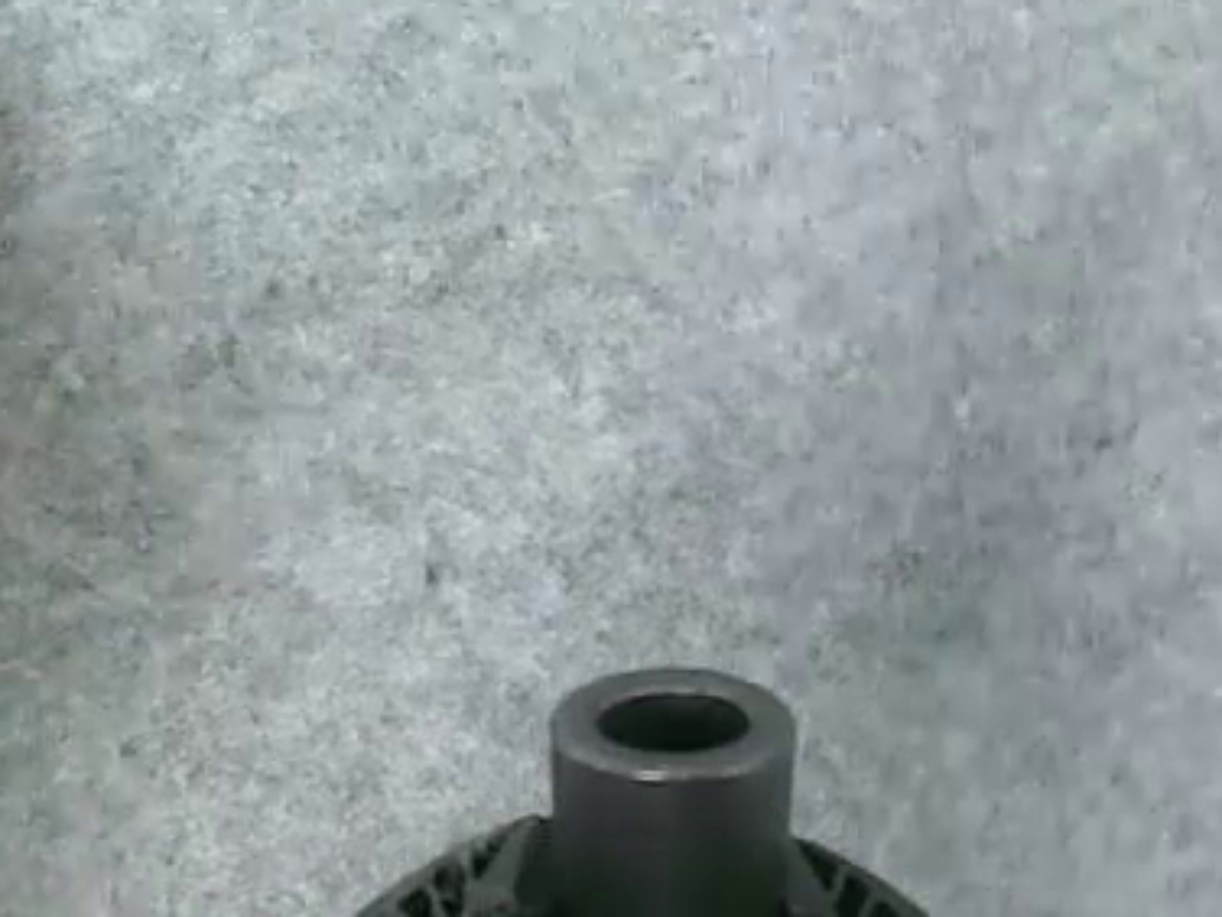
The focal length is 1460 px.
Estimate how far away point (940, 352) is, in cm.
32.3
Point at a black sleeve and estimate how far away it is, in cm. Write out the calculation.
Position in the image: (674, 892)
Opposite edges: (565, 916), (786, 911)
Apparent size = √((786 − 565)² + (916 − 911)²) = 221 px
True size ≈ 1.8 cm
Distance = focal length × true size / apparent size = 1460 × 1.8 / 221 = 11.9 cm
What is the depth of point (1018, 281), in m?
0.33
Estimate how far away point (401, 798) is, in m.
0.29
